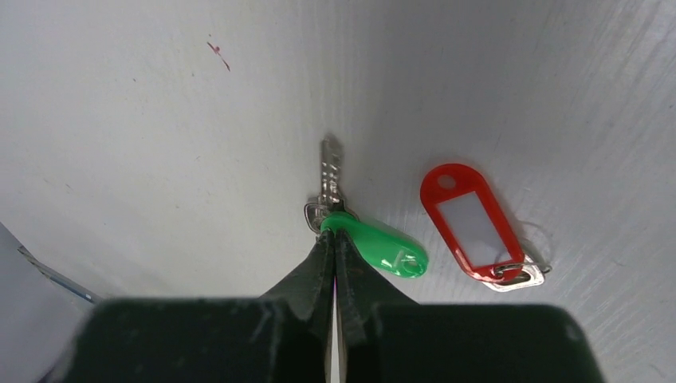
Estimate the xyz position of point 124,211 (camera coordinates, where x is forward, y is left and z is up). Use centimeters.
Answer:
(25.4, 15.9, -1.2)

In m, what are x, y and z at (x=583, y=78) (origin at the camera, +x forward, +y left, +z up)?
(0.080, -0.058, 0.027)

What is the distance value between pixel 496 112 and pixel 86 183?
28.1cm

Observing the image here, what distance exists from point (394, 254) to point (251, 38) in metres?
0.097

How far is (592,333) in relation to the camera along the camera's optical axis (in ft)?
0.421

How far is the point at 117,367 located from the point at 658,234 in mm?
126

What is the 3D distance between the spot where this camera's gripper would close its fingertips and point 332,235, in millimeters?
16

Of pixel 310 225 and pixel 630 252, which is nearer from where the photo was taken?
pixel 630 252

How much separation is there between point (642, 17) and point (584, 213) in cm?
5.3

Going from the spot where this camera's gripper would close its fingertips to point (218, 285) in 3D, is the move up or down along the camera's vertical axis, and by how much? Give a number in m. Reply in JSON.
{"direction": "down", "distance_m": 0.052}

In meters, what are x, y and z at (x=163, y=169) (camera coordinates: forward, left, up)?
(0.193, 0.098, 0.014)

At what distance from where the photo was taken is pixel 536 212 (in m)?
0.108

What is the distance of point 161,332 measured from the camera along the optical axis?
31 mm

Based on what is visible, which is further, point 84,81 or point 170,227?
point 170,227

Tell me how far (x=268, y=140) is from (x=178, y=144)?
5.9cm

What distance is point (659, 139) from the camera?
0.266 feet

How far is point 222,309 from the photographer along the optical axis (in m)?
0.033

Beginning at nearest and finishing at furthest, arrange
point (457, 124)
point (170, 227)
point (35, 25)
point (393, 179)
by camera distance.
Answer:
point (457, 124), point (393, 179), point (35, 25), point (170, 227)

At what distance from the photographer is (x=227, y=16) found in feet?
0.371

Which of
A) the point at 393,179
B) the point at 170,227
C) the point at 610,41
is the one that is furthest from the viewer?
the point at 170,227

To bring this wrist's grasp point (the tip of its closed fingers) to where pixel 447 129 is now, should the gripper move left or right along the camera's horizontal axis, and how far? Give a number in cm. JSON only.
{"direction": "right", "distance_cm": 3.4}

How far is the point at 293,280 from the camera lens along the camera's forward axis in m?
0.089

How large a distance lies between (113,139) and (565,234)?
22.4cm

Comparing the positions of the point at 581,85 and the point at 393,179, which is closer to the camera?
the point at 581,85

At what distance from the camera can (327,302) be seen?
0.240ft

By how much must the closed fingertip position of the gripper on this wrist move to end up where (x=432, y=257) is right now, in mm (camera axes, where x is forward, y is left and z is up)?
(-8, -40, -8)

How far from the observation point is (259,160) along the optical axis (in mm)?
152
